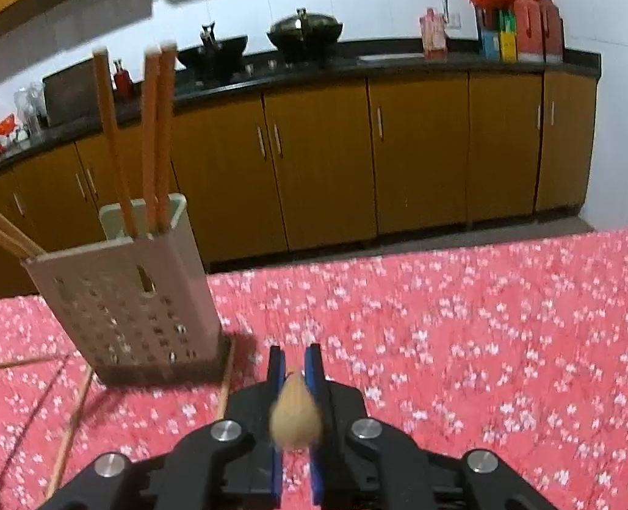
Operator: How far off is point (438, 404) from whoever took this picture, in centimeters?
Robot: about 25.5 centimeters
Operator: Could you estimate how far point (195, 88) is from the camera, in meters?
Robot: about 1.324 meters
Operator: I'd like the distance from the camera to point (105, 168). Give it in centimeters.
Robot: about 129.1 centimeters
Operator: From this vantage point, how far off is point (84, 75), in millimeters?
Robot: about 1527 millimeters
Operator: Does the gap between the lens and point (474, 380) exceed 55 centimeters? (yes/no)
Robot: no
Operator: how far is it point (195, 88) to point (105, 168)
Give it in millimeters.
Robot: about 476 millimeters
